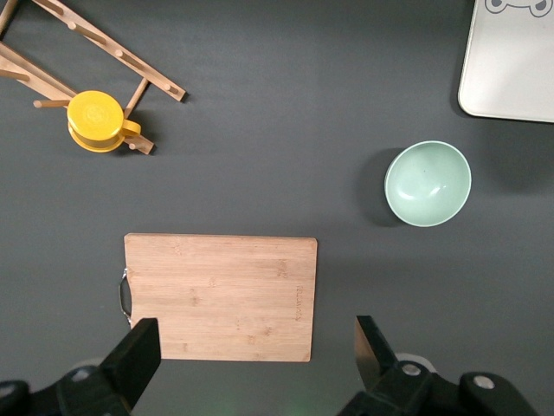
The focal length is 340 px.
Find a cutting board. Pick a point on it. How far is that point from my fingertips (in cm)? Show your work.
Where the fingertips would meet: at (258, 338), depth ≈ 16.4 cm
Cutting board: at (228, 296), depth ≈ 59.7 cm
Forward = object depth − fingertip depth = 59.7 − 16.4 = 43.3 cm
Right of the fingertips ≈ -8.1 cm
Down from the fingertips ≈ 8.9 cm
Total distance = √(forward² + right² + down²) = √(43.3² + (-8.1)² + 8.9²) = 44.9 cm
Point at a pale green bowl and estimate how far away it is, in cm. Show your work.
Position in the image: (428, 179)
Edge pixels: (388, 203), (467, 164)
Apparent size = √((467 − 388)² + (203 − 164)²) = 88 px
Real size ≈ 13.3 cm
Distance = focal length × real size / apparent size = 340 × 13.3 / 88 = 51.4 cm
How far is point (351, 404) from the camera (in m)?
0.08
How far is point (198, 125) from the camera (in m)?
0.55
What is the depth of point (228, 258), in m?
0.58
